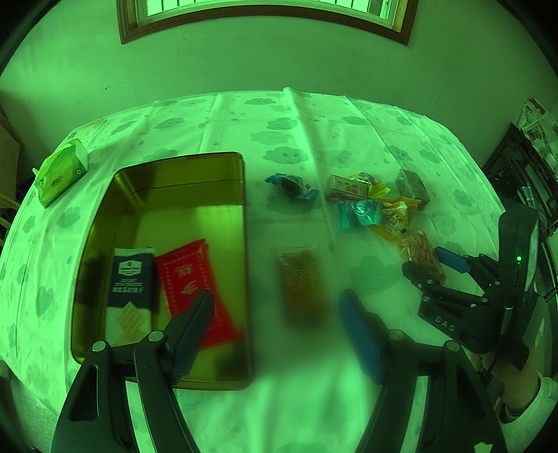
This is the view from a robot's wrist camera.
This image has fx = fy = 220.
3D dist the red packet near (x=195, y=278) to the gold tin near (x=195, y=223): 3.0 inches
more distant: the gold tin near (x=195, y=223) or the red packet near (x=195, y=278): The gold tin
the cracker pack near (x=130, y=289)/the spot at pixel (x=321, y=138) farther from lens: The spot at pixel (x=321, y=138)
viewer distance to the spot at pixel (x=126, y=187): 9.3 inches
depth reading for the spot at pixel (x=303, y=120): 14.1 inches
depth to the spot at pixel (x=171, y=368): 2.4 inches
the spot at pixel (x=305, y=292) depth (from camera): 7.4 inches
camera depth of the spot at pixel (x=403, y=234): 9.0 inches
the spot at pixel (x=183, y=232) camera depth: 9.2 inches
